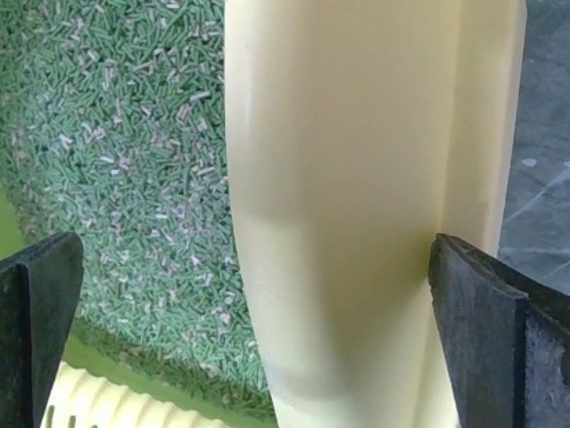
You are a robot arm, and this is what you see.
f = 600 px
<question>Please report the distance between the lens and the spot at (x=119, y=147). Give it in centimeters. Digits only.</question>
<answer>25.8</answer>
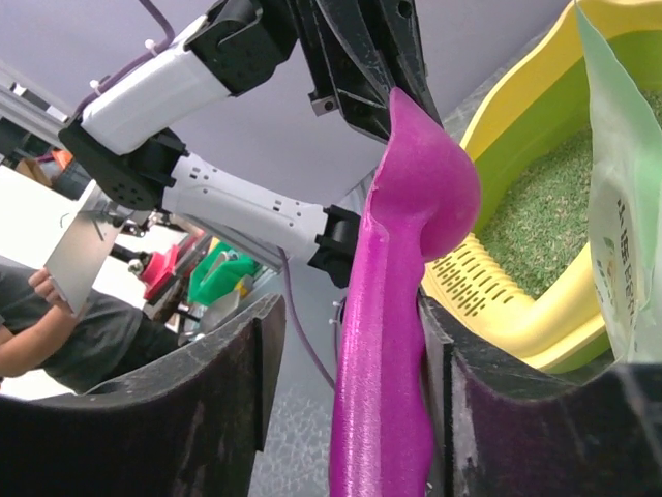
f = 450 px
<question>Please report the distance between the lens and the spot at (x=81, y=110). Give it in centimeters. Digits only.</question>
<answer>47.4</answer>
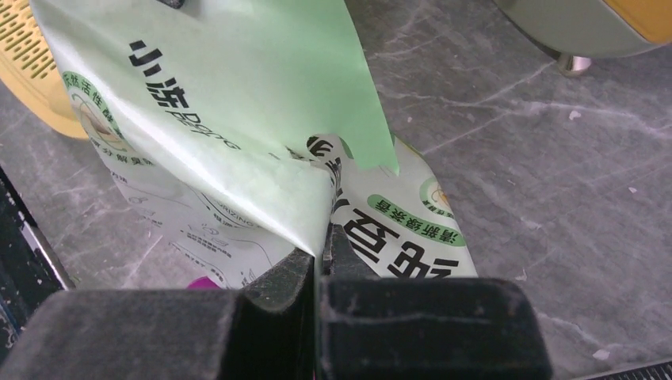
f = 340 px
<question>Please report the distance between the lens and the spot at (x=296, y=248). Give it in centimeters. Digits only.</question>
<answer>11.4</answer>
